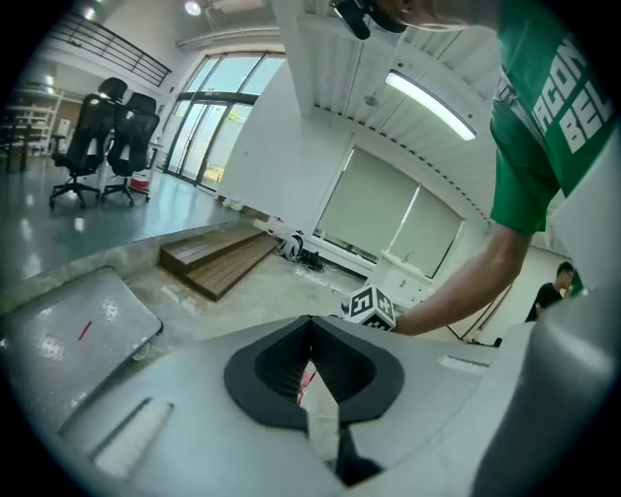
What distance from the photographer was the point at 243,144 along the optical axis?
8.579 feet

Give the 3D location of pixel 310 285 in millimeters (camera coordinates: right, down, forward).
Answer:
(9, 554, 1934)

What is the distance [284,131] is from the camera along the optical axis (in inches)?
98.56

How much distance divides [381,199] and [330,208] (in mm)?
1123

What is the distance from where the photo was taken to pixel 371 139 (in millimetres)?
2404

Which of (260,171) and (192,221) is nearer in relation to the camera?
(192,221)

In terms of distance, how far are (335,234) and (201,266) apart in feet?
8.281

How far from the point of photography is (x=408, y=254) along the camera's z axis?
2.390m

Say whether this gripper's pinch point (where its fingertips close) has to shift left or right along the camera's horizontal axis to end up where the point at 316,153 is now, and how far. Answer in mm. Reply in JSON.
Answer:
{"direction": "right", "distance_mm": 119}

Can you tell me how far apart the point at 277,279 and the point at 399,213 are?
2843 mm

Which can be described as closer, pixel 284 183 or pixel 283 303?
pixel 283 303

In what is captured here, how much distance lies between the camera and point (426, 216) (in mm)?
2837

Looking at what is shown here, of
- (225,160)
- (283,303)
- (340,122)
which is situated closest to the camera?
(283,303)

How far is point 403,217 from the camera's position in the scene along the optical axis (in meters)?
2.905

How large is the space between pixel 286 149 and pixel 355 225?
2.110m

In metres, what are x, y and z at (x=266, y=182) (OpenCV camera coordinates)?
(-0.896, -1.267, 2.786)

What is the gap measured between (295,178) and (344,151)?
1.109 m

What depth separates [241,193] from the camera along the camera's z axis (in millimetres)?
2864

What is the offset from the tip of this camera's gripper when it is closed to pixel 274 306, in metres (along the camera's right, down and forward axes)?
(-0.345, 0.518, 1.170)

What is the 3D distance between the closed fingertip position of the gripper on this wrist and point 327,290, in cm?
200.0

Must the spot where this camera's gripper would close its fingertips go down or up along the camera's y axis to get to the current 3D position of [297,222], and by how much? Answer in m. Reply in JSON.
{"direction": "up", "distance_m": 0.507}

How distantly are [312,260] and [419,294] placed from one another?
199.3 centimetres

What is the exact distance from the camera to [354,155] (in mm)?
2666

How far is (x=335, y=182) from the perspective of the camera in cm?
270.9

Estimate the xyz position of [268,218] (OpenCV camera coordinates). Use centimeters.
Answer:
(-86.5, -53.8, 291.9)

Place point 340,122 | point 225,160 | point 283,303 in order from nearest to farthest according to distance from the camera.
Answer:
1. point 283,303
2. point 340,122
3. point 225,160

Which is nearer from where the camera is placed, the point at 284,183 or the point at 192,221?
the point at 192,221
